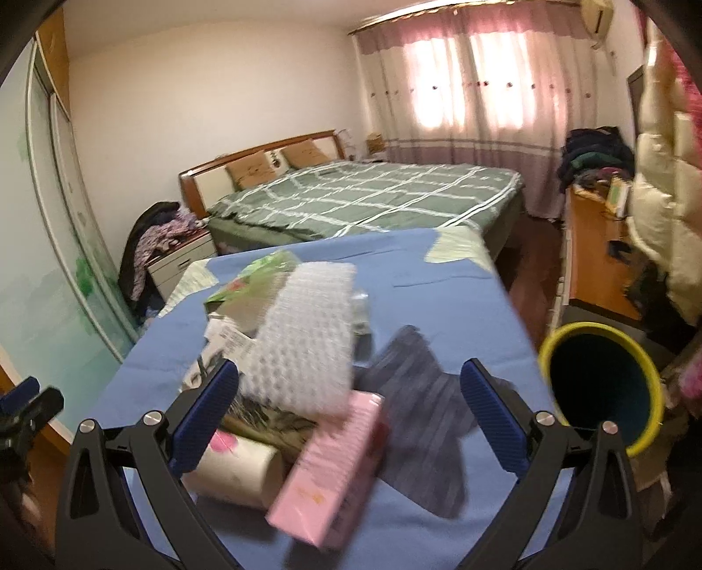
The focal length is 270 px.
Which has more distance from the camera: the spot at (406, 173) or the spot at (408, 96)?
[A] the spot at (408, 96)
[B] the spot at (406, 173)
A
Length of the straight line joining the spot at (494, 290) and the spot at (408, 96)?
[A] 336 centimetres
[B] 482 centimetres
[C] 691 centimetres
A
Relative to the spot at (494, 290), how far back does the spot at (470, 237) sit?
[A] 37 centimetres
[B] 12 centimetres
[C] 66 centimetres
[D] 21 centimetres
B
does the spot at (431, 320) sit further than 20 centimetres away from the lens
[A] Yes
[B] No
A
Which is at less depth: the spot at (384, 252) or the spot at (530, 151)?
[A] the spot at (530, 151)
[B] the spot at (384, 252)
B
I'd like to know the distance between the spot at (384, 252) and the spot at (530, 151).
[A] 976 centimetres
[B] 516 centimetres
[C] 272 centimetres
C
